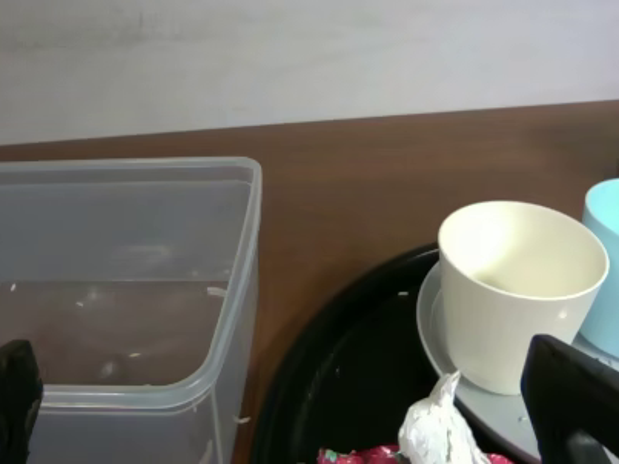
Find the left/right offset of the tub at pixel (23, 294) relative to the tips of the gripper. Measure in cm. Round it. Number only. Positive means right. -20
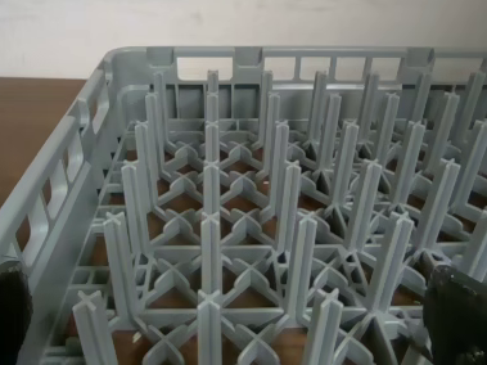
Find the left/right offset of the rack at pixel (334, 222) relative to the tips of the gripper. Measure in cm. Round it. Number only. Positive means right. 9
